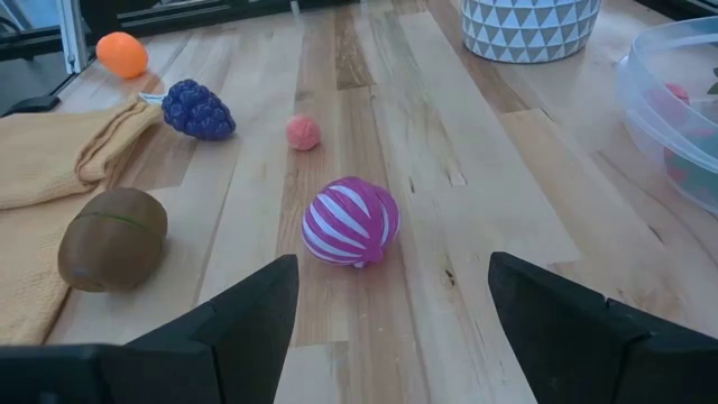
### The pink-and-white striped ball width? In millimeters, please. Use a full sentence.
The width across the pink-and-white striped ball works out to 47 millimeters.

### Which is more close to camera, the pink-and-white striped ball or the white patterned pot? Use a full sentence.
In this photo, of the pink-and-white striped ball and the white patterned pot, the one closer to the camera is the pink-and-white striped ball.

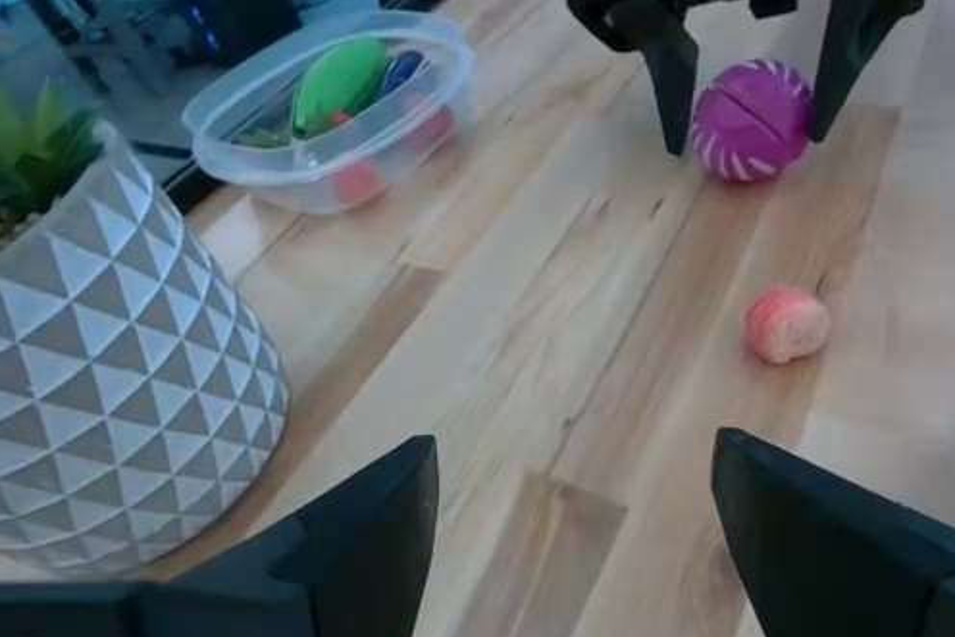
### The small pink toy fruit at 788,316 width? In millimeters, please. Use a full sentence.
The width across the small pink toy fruit at 788,316 works out to 29 millimeters.

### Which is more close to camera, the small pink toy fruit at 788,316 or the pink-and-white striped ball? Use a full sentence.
In this photo, of the small pink toy fruit at 788,316 and the pink-and-white striped ball, the one closer to the camera is the small pink toy fruit.

